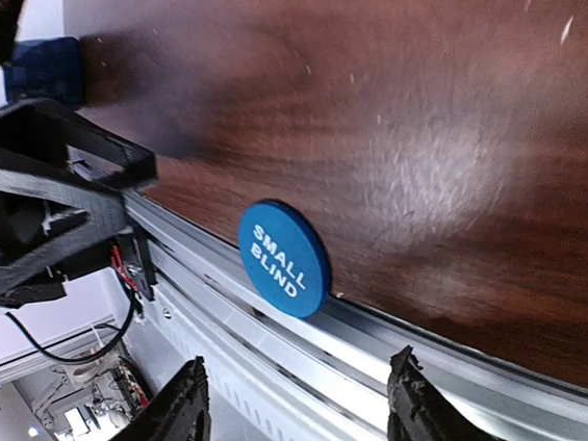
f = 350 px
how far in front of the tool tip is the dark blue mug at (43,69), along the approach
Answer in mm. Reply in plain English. The fingertips would draw level with the dark blue mug at (43,69) after a forward move of 227 millimetres.
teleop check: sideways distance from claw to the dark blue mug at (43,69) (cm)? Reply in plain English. To line the gripper up with the dark blue mug at (43,69), it needs to move 24.0 centimetres left.
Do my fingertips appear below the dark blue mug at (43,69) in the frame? Yes.
